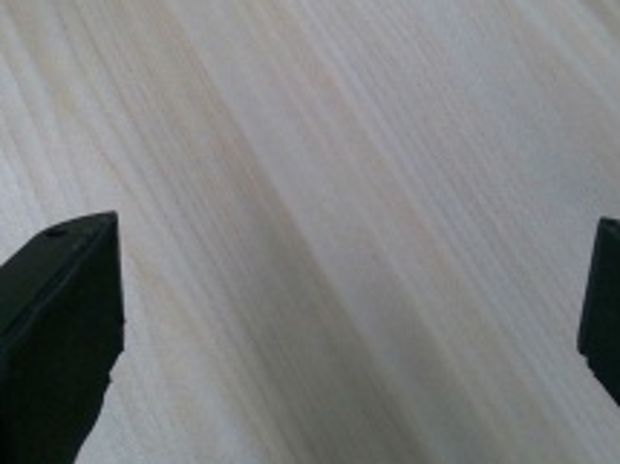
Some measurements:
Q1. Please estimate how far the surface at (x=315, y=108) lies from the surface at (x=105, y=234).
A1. I get 0.087 metres.

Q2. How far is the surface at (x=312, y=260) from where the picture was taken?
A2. About 0.156 metres from the camera.

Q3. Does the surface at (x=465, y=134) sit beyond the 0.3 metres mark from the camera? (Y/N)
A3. N

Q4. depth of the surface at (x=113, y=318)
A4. The camera is 0.091 metres from the surface at (x=113, y=318).

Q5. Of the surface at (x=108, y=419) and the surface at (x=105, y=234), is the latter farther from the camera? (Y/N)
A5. N

